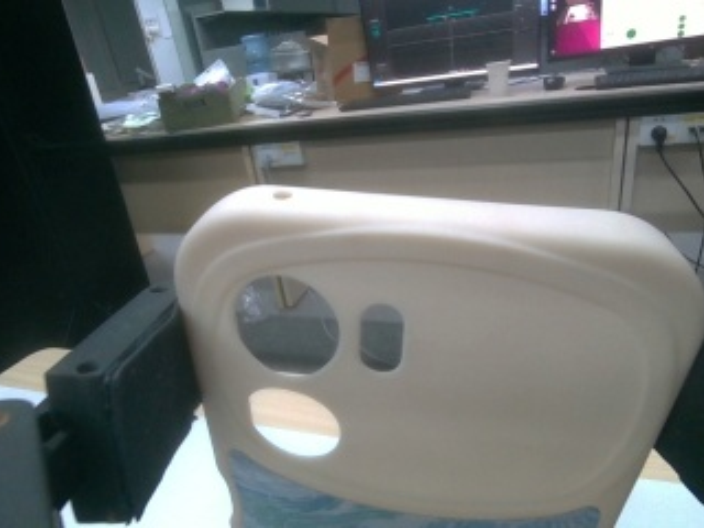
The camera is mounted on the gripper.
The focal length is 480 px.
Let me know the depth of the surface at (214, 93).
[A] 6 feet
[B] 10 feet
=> [A] 6 feet
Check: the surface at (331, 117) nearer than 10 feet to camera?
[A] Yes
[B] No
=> [A] Yes
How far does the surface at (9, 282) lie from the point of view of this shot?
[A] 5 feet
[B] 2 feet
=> [A] 5 feet
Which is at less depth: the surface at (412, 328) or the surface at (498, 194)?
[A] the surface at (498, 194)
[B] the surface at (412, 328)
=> [B] the surface at (412, 328)
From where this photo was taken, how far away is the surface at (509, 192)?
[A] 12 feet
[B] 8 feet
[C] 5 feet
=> [C] 5 feet
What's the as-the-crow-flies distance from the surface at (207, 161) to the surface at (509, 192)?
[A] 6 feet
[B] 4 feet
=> [B] 4 feet
